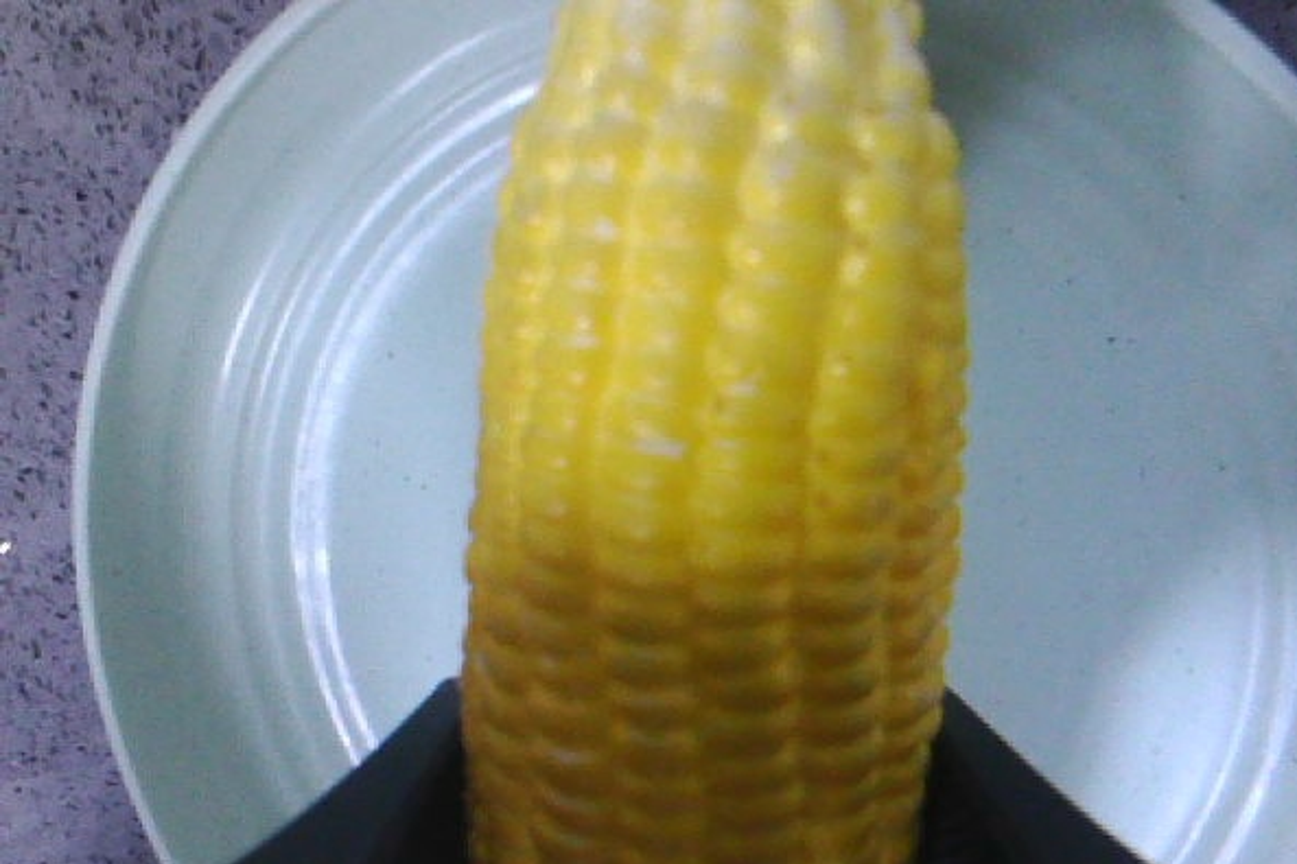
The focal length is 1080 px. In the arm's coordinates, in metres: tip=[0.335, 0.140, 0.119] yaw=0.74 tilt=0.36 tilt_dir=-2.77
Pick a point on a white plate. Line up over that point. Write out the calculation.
White plate: at (1177, 624)
Where the gripper would land: (694, 755)
Offset right in the image ≈ 0.053 m
Offset up in the image ≈ 0.009 m
Image right, in the arm's axes = (cos(yaw), sin(yaw)) = (cos(0.74), sin(0.74)) = (0.738, 0.674)
Image up, in the arm's axes = (-sin(yaw), cos(yaw)) = (-0.674, 0.738)
Move = offset right * image right + offset up * image up = 0.053 * (0.738, 0.674) + 0.009 * (-0.674, 0.738) = (0.033, 0.042) m
New position = tip + move = (0.335, 0.140) + (0.033, 0.042) = (0.368, 0.182) m
Length of the move = sqrt(0.033^2 + 0.042^2) = 0.053 m
Lined up before the move (within 0.02 m)? 0.053 >= 0.02, so no
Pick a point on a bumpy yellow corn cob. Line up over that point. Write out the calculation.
Bumpy yellow corn cob: at (711, 563)
Where the gripper would land: (694, 755)
Offset right in the image ≈ 0.010 m
Offset up in the image ≈ 0.032 m
Image right, in the arm's axes = (cos(yaw), sin(yaw)) = (cos(0.74), sin(0.74)) = (0.738, 0.674)
Image up, in the arm's axes = (-sin(yaw), cos(yaw)) = (-0.674, 0.738)
Move = offset right * image right + offset up * image up = 0.010 * (0.738, 0.674) + 0.032 * (-0.674, 0.738) = (-0.014, 0.030) m
New position = tip + move = (0.335, 0.140) + (-0.014, 0.030) = (0.321, 0.170) m
Length of the move = sqrt((-0.014)^2 + 0.030^2) = 0.033 m
Lined up before the move (within 0.02 m)? 0.033 >= 0.02, so no
